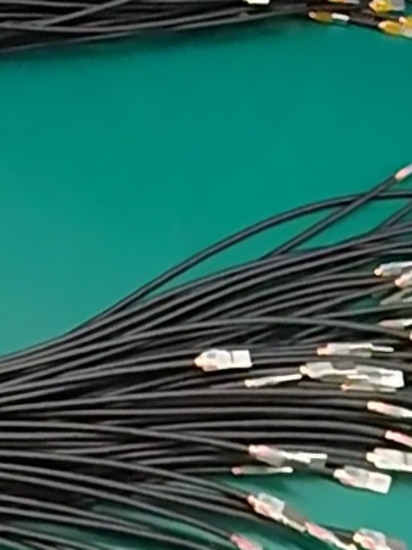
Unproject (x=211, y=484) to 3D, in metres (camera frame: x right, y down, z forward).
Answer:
(0.002, 0.087, 0.348)

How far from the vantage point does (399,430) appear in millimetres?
362

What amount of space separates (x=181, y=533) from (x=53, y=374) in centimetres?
8.3

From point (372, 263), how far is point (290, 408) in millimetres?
99

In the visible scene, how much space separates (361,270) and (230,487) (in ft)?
0.426

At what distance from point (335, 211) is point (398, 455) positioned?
0.444 feet

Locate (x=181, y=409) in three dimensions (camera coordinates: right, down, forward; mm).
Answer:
(-11, 57, 351)

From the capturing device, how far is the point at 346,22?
1.711 ft

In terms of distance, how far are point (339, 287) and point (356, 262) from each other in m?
0.020

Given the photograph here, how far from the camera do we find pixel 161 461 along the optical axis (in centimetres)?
34.9

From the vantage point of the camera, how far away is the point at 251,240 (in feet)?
1.386

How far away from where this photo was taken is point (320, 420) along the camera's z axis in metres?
0.356

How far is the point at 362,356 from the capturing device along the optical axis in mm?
374

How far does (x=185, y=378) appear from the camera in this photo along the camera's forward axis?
35.1 centimetres

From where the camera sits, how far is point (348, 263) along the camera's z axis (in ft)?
1.363

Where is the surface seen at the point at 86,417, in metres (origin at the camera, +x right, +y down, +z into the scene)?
(-0.051, 0.060, 0.346)

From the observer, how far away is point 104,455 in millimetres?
346
